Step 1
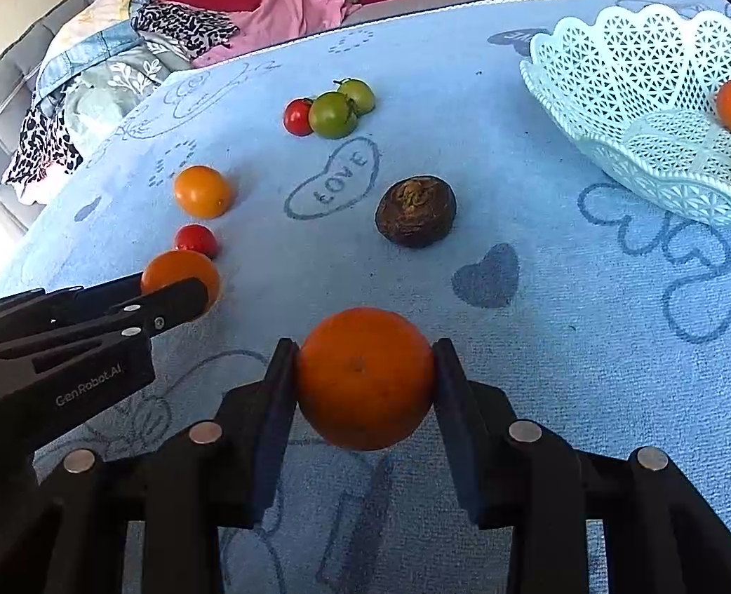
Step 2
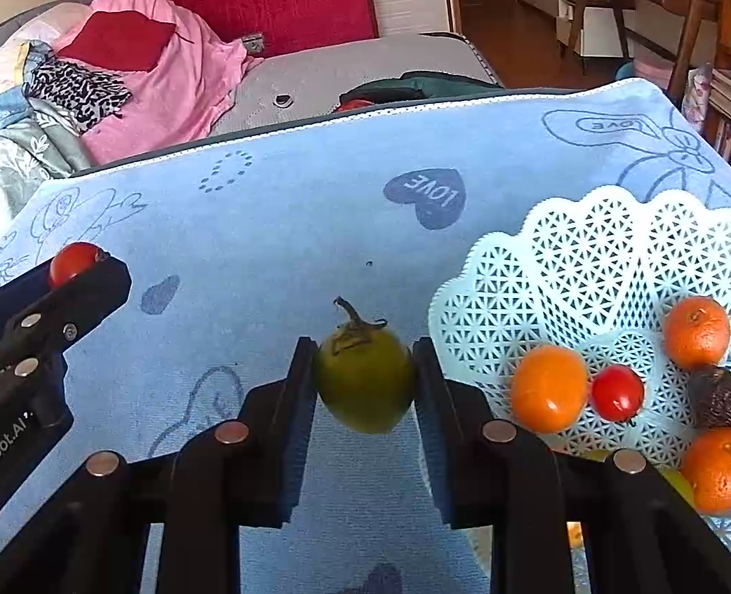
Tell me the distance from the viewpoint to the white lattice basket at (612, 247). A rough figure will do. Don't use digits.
Twenty-one centimetres
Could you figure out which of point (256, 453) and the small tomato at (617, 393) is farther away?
The small tomato at (617, 393)
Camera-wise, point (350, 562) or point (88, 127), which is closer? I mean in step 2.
Point (350, 562)
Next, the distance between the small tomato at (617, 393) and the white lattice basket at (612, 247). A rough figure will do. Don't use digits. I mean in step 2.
Nine centimetres
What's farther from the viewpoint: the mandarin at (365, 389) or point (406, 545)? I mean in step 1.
Point (406, 545)
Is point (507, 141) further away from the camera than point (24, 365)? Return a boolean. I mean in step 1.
True
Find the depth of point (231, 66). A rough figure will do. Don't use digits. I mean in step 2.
One hundred seventy-three centimetres
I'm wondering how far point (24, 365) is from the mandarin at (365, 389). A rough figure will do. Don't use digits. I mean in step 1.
Ten centimetres
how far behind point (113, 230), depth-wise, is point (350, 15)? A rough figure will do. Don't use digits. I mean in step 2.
Two hundred seven centimetres
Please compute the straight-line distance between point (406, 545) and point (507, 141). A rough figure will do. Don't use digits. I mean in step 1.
Twenty-two centimetres
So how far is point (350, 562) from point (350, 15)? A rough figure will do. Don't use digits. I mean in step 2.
Three hundred one centimetres
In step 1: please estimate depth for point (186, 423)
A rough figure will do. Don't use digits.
Nineteen centimetres
